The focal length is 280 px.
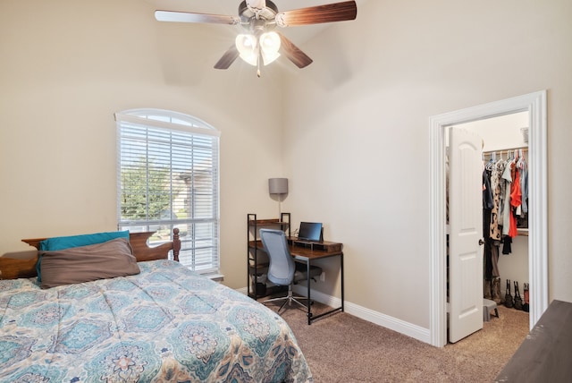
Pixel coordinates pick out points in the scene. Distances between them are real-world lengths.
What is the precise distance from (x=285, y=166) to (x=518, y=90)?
282 centimetres

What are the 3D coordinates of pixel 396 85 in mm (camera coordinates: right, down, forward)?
(1118, -1073, 2848)

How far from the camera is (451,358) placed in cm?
233

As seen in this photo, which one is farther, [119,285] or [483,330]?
[483,330]

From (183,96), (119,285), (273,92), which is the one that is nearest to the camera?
(119,285)

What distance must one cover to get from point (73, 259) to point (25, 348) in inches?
49.2

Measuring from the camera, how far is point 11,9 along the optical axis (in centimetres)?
247

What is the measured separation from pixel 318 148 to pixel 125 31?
2.53 m

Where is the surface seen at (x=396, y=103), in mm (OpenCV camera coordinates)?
(1121, -894, 2855)

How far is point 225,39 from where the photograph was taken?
12.0 ft

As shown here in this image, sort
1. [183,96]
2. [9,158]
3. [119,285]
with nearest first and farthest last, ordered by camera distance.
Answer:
1. [119,285]
2. [9,158]
3. [183,96]

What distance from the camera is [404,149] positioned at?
2793mm

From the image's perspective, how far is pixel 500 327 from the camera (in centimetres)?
292

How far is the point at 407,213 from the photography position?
2758 mm

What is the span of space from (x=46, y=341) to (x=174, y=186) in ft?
7.38

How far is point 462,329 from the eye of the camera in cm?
265

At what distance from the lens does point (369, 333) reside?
280 centimetres

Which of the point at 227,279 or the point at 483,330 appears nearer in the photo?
the point at 483,330

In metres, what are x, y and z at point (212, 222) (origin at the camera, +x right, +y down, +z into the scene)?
(-0.95, 0.40, 3.64)

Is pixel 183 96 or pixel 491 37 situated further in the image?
pixel 183 96

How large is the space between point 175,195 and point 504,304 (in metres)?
4.28

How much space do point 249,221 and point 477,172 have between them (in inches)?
108

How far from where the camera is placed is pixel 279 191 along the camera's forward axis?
3990 millimetres
